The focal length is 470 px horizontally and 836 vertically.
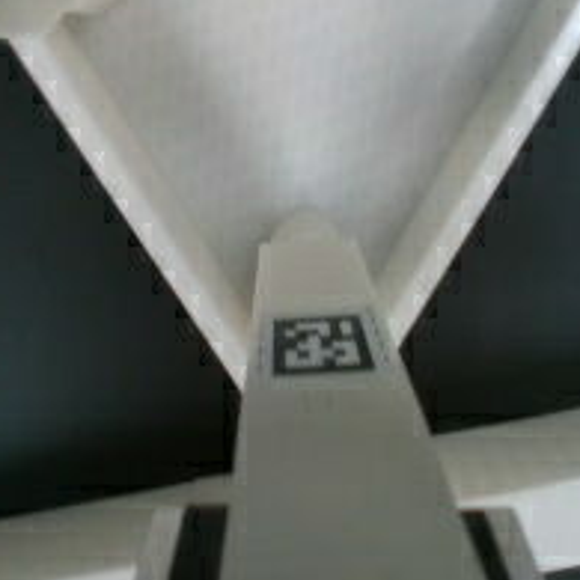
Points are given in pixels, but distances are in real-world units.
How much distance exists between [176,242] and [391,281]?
7.7 centimetres

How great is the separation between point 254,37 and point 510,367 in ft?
0.420

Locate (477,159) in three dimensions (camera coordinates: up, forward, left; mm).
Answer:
(25, 157, -63)

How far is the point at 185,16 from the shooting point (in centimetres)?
16.8

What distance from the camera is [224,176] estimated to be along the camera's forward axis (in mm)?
177

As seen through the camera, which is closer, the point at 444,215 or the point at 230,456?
the point at 444,215

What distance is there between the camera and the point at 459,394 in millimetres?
196

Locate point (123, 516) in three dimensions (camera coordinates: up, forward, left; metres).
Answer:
(-0.050, 0.186, 0.065)

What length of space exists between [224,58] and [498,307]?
0.122 metres

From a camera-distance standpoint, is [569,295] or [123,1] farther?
[569,295]

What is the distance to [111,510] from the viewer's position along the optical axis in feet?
0.620

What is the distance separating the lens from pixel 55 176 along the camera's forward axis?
0.577ft

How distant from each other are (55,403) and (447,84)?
0.549ft

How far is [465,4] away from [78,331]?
6.35 inches

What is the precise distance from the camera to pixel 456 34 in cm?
17.1

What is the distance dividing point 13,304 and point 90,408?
0.118ft

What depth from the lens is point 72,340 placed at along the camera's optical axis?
0.185 meters

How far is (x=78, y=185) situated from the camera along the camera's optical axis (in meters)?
0.176

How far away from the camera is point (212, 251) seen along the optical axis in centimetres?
18.0

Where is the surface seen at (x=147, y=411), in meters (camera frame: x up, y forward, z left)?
(-0.028, 0.191, 0.058)

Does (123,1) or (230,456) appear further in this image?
(230,456)
